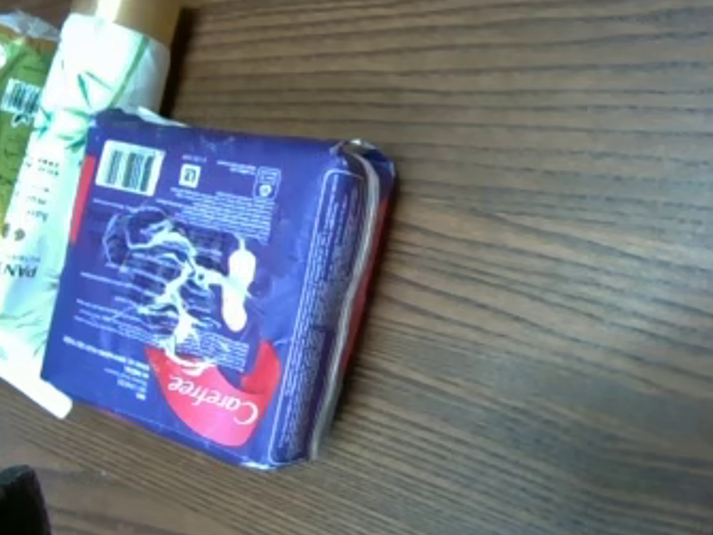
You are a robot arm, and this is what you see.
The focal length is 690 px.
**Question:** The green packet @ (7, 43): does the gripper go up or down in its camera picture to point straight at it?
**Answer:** up

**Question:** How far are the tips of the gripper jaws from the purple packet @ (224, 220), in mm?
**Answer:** 179

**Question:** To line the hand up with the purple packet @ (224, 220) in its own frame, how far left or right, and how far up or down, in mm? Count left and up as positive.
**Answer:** [58, -25]

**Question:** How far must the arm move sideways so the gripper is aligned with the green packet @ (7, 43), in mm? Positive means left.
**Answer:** 178

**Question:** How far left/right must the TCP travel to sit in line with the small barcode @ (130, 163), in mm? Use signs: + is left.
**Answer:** 100

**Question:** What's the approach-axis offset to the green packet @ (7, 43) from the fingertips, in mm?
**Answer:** 266

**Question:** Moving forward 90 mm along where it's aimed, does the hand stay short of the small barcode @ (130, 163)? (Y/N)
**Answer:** Y

